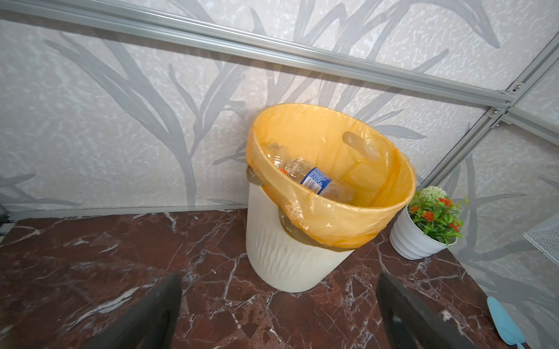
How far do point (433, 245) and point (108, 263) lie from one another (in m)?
0.730

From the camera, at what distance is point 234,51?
0.308 metres

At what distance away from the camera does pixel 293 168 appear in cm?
39.1

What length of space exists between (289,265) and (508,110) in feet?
2.273

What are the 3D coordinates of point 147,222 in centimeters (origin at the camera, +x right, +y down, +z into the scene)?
(-31.4, 11.0, 46.9)

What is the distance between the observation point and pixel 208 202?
1.827ft

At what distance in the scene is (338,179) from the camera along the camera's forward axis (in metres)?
0.472

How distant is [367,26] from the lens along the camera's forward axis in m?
0.362

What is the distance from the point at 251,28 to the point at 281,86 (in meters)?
0.108

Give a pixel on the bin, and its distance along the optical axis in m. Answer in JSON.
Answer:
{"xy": [296, 262], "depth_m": 0.326}

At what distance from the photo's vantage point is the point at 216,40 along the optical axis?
0.976ft

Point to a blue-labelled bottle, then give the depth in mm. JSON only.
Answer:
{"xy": [317, 181], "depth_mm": 371}

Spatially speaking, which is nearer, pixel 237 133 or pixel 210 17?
pixel 210 17

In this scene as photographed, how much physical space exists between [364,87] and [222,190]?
0.425 meters

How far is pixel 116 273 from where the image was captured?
385mm

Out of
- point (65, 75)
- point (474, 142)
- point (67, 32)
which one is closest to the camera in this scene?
point (67, 32)

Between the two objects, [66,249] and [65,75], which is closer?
[65,75]

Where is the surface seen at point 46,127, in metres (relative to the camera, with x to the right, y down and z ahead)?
(-0.414, -0.077, 0.350)

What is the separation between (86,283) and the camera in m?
0.364
